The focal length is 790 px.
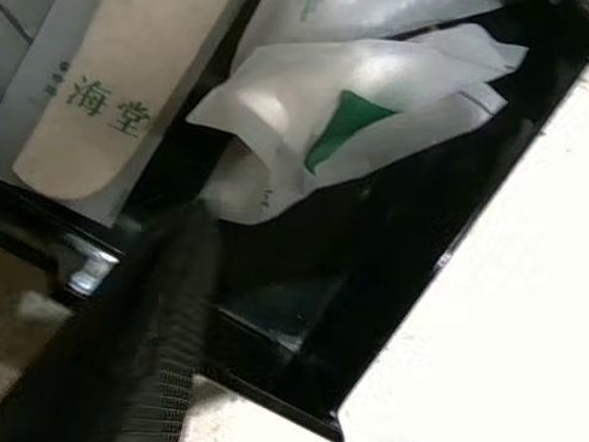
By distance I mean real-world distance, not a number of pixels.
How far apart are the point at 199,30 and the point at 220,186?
42mm

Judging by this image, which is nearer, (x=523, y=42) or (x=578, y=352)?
(x=523, y=42)

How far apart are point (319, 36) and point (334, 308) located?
82 mm

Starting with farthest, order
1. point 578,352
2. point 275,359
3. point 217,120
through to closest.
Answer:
point 578,352, point 275,359, point 217,120

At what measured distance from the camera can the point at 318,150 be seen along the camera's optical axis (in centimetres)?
21.3

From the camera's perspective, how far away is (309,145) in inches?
8.31

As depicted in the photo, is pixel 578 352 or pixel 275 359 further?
pixel 578 352

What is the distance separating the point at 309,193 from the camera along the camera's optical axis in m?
0.23

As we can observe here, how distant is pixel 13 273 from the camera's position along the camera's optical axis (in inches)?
9.32

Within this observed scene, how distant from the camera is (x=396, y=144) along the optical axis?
217 mm

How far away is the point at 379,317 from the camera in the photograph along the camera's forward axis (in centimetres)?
21.6

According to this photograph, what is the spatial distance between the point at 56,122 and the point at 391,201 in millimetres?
95

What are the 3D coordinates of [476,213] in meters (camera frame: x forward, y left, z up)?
(0.207, -0.049, 0.002)

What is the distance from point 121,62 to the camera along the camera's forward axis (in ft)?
0.69

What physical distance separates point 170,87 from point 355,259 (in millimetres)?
72

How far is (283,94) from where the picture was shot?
202 mm

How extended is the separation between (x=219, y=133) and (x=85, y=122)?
35mm

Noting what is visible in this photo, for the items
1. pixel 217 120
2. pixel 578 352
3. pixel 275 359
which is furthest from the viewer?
pixel 578 352

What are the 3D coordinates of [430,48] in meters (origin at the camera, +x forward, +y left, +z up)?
(0.209, -0.036, 0.045)

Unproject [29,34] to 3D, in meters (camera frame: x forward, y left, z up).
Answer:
(0.206, 0.064, 0.046)

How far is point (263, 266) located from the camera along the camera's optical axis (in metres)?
0.24
